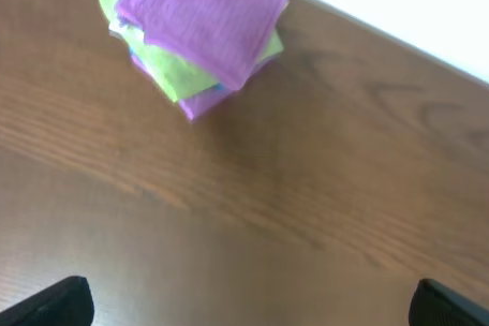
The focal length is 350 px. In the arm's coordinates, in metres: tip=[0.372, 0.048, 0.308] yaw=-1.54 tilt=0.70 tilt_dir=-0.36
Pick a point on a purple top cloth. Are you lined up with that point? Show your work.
Purple top cloth: pixel (204, 17)
Spot straight below the gripper: (161, 251)
Offset right in the image ≈ 0.021 m
Offset up in the image ≈ 0.222 m
Image right, in the arm's axes = (cos(yaw), sin(yaw)) = (cos(-1.54), sin(-1.54)) = (0.031, -1.000)
Image up, in the arm's axes = (-sin(yaw), cos(yaw)) = (1.000, 0.031)
Move = offset right * image right + offset up * image up = 0.021 * (0.031, -1.000) + 0.222 * (1.000, 0.031) = (0.223, -0.014) m
Target = tip + move = (0.372, 0.048) + (0.223, -0.014) = (0.595, 0.034) m
Distance to move = sqrt(0.223^2 + (-0.014)^2) = 0.223 m
Lined up (within 0.02 m)? 0.223 >= 0.02, so no
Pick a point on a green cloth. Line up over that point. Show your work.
Green cloth: pixel (182, 79)
Spot straight below the gripper: (161, 251)
Offset right in the image ≈ 0.009 m
Offset up in the image ≈ 0.179 m
Image right, in the arm's axes = (cos(yaw), sin(yaw)) = (cos(-1.54), sin(-1.54)) = (0.031, -1.000)
Image up, in the arm's axes = (-sin(yaw), cos(yaw)) = (1.000, 0.031)
Move = offset right * image right + offset up * image up = 0.009 * (0.031, -1.000) + 0.179 * (1.000, 0.031) = (0.179, -0.003) m
Target = tip + move = (0.372, 0.048) + (0.179, -0.003) = (0.551, 0.045) m
Distance to move = sqrt(0.179^2 + (-0.003)^2) = 0.179 m
Lined up before the move (within 0.02 m)? 0.179 >= 0.02, so no
